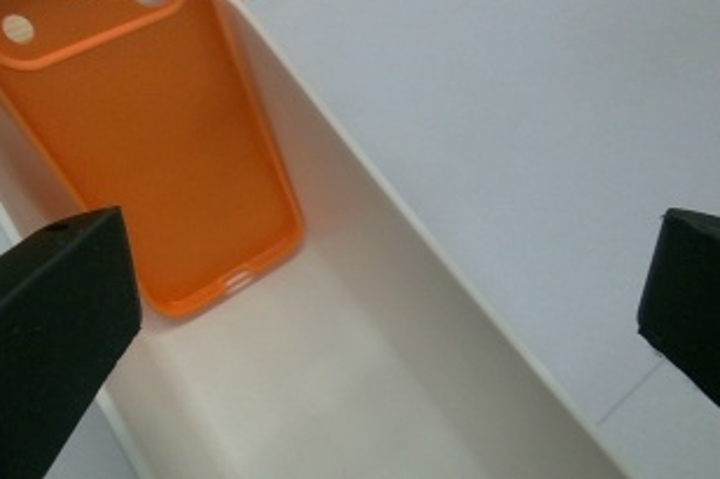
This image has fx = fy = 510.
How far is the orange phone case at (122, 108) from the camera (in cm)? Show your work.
True size ≈ 7.6 cm
Opposite edges: (49, 163), (227, 31)
Size in pixels = sqrt((227 - 49)^2 + (163 - 31)^2) = 222 px
Distance = focal length * true size / size in pixels = 510 * 7.6 / 222 = 17.5 cm
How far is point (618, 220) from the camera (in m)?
0.26
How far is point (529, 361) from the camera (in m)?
0.13
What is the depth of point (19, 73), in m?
0.15
